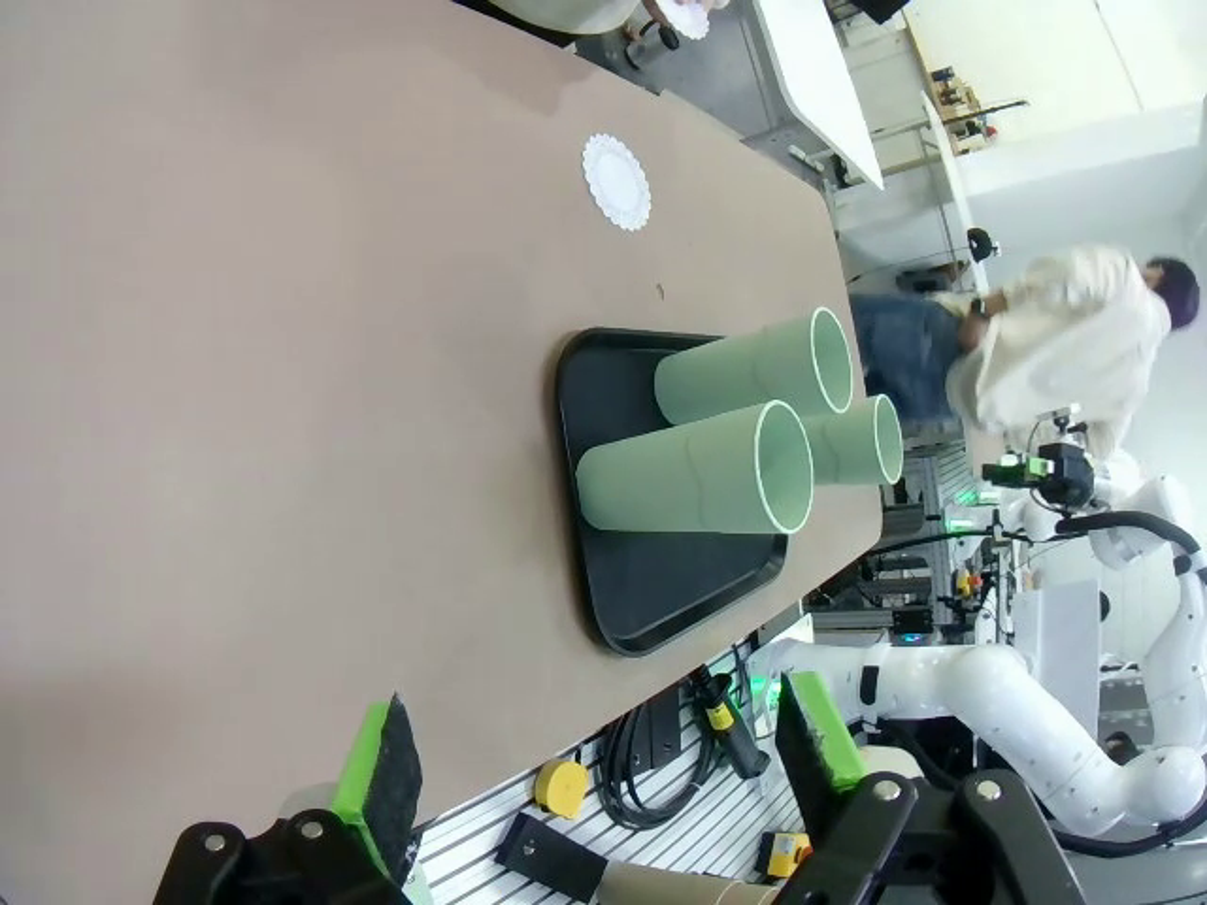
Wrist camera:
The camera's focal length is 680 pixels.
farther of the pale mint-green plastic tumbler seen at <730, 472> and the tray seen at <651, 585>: tray
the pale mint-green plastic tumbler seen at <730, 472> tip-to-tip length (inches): 6.7
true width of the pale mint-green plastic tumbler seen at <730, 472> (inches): 2.8
